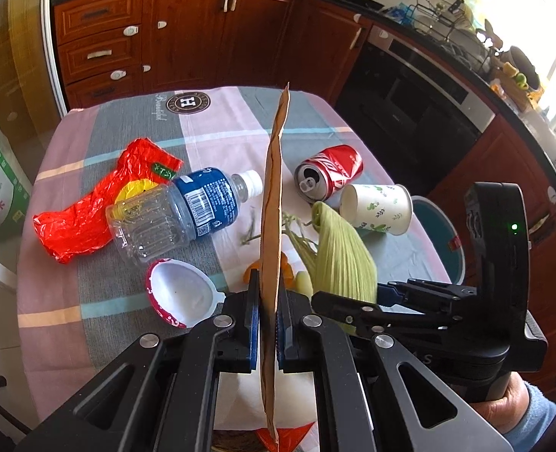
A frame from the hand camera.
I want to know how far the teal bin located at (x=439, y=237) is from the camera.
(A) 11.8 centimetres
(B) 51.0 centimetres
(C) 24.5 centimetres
B
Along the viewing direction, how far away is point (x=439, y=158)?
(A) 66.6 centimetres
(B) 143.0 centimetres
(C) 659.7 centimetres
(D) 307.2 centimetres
A
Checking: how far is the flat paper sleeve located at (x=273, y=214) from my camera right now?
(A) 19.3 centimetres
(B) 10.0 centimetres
B
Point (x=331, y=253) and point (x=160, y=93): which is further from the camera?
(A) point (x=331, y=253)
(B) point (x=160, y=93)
B
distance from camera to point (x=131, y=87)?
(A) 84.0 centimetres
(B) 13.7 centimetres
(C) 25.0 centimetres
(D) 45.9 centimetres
A
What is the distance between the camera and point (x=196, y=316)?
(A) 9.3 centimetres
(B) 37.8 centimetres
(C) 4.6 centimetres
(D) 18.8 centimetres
D
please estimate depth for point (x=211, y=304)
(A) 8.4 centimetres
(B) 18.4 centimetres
B
